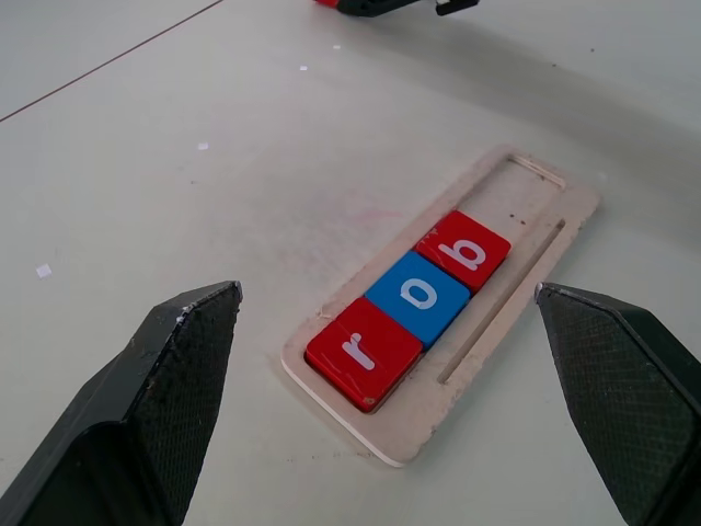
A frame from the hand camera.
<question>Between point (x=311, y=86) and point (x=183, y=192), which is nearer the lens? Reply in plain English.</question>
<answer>It looks like point (x=183, y=192) is nearer.</answer>
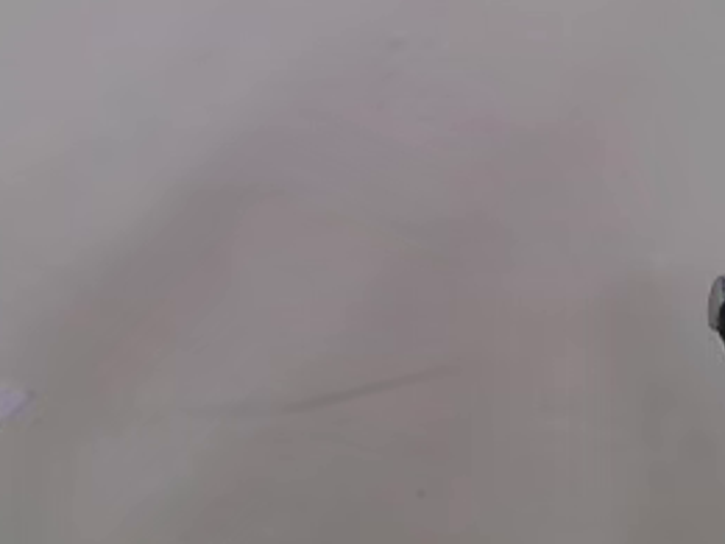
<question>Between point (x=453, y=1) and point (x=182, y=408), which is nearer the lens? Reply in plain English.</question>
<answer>It looks like point (x=182, y=408) is nearer.</answer>
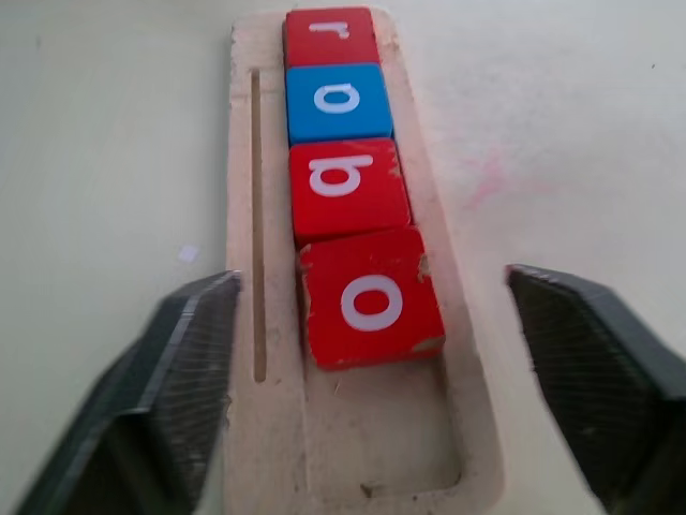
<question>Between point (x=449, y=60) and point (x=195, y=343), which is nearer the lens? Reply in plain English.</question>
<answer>It looks like point (x=195, y=343) is nearer.</answer>
